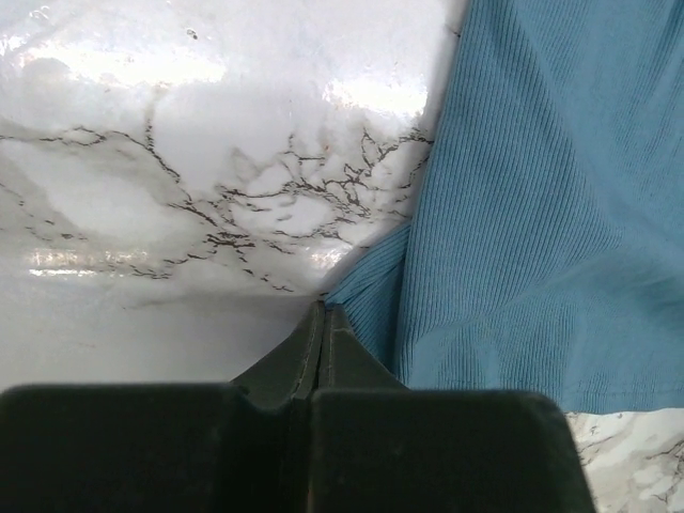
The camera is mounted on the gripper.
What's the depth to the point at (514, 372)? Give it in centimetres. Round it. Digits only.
19
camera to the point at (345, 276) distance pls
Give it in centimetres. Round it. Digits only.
15
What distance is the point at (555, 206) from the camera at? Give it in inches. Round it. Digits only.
6
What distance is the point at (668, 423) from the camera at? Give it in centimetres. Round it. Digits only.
24
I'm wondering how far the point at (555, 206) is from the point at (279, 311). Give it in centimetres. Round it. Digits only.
10
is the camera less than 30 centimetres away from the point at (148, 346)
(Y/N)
Y
